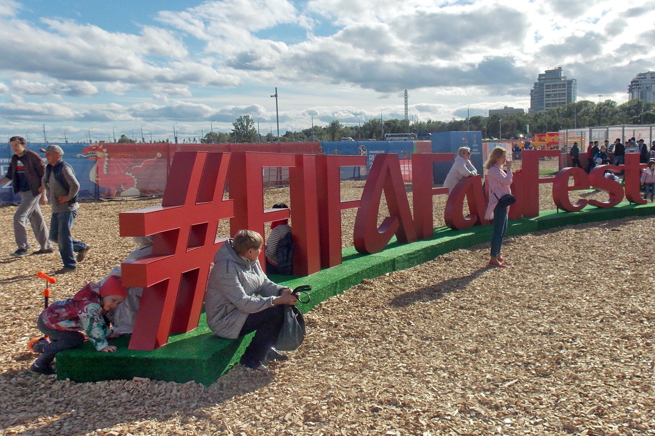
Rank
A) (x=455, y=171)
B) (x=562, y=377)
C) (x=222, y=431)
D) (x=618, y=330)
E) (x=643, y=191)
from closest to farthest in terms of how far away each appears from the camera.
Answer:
1. (x=222, y=431)
2. (x=562, y=377)
3. (x=618, y=330)
4. (x=455, y=171)
5. (x=643, y=191)

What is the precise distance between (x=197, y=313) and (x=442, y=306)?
104 inches

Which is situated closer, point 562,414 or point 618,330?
point 562,414

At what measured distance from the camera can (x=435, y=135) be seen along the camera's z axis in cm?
2442

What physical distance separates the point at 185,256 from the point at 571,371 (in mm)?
3061

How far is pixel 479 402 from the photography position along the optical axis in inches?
144

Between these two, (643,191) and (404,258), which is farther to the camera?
(643,191)

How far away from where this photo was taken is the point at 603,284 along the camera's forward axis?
21.7 ft

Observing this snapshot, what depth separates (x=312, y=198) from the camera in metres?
6.40

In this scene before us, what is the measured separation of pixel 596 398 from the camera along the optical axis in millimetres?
3677

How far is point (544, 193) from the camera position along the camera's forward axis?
705 inches

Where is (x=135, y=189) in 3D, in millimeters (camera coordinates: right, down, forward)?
(-6672, -990, 19229)

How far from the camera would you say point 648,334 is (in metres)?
4.90

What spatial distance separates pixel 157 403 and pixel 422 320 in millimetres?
2708

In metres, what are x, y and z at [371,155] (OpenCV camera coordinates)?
(1.99, -2.85, 25.14)

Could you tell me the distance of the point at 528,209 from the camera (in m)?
10.9

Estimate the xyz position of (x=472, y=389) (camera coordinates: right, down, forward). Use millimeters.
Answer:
(1009, 1201, 3861)

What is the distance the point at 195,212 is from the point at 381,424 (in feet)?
7.16

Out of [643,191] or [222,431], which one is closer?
[222,431]

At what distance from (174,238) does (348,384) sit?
1.70 metres

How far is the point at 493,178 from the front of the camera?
25.7 feet

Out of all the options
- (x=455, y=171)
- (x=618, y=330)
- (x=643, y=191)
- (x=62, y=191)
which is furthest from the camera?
(x=643, y=191)

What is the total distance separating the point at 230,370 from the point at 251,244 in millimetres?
968
